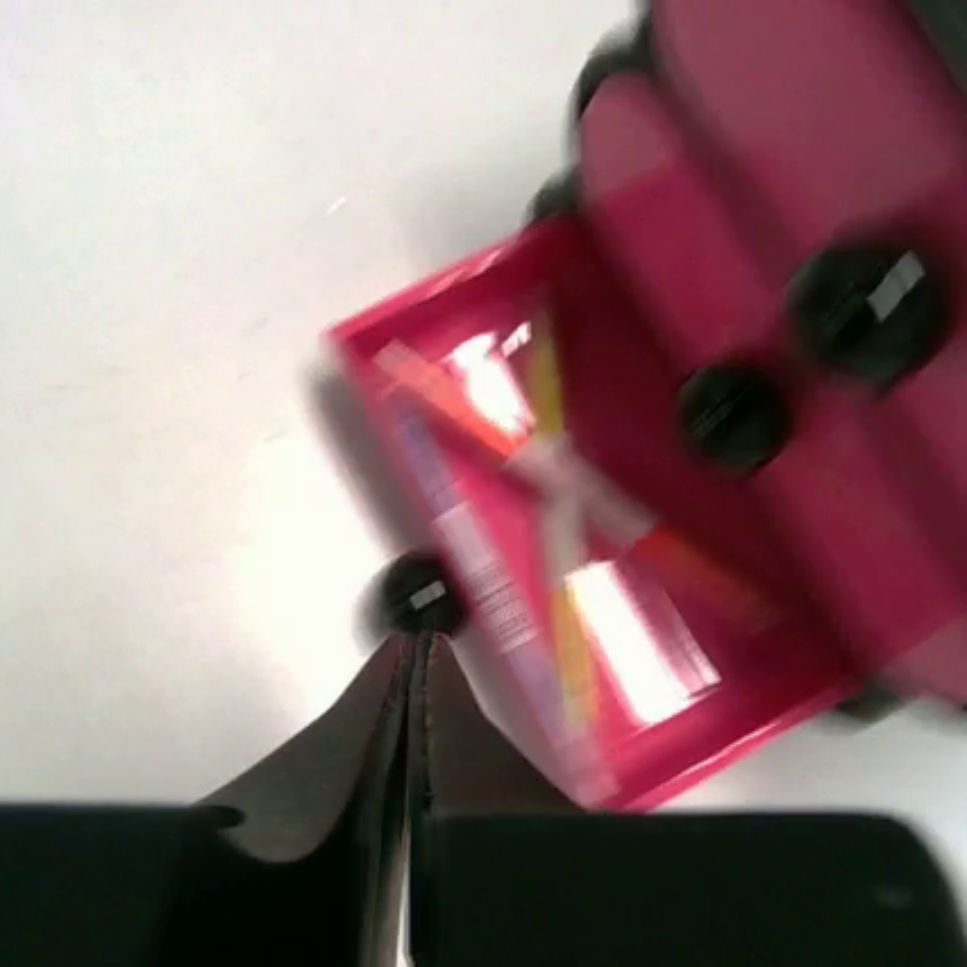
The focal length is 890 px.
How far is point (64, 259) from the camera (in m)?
0.302
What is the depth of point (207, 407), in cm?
29.8
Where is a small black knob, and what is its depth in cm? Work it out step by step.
Pixel: (870, 300)
Edge pixels: (868, 244), (868, 382)
Size in pixels = 382 - 244 = 138 px
Real size ≈ 2.5 cm
Distance = focal length * real size / size in pixels = 890 * 2.5 / 138 = 16.1 cm
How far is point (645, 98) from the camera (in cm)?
21.0
